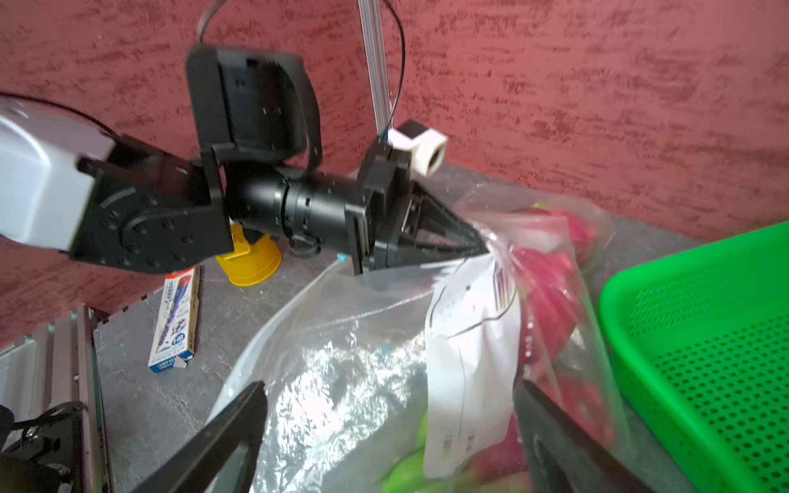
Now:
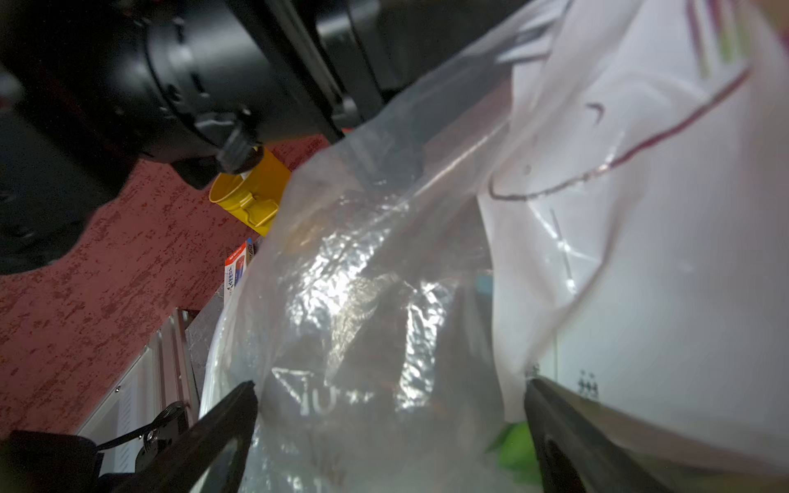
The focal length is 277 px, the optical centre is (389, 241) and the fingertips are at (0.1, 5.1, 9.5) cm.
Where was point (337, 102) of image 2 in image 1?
[366, 255]
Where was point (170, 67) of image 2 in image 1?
[294, 208]
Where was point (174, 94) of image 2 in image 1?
[288, 218]
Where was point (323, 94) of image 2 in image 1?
[361, 248]
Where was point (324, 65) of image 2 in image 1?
[367, 242]
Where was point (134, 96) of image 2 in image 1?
[264, 206]
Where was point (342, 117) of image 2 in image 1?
[366, 262]
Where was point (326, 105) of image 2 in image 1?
[360, 254]
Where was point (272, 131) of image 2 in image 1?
[327, 250]
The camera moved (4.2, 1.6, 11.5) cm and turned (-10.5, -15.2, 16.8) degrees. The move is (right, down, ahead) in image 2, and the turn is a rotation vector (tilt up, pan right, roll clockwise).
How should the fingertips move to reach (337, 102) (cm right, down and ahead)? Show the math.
Same point in image 1: (366, 255)
Lens distortion: small, but non-square pixels can throw off triangulation
Depth by eye ≈ 8.6 cm
Right of the camera ≈ -1.6 cm
Down from the camera ≈ -4.0 cm
From the fingertips = (right, down, depth) - fingertips = (-1.6, -4.0, 8.6) - (0.1, 5.1, 9.5) = (-1.7, -9.1, -0.9) cm
Between the fingers? no
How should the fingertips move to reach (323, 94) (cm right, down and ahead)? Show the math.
Same point in image 1: (361, 248)
Lens distortion: small, but non-square pixels can throw off triangulation
Depth by eye ≈ 8.4 cm
Right of the camera ≈ -2.0 cm
Down from the camera ≈ -4.2 cm
From the fingertips = (right, down, depth) - fingertips = (-2.0, -4.2, 8.4) - (0.1, 5.1, 9.5) = (-2.1, -9.3, -1.1) cm
Between the fingers? no
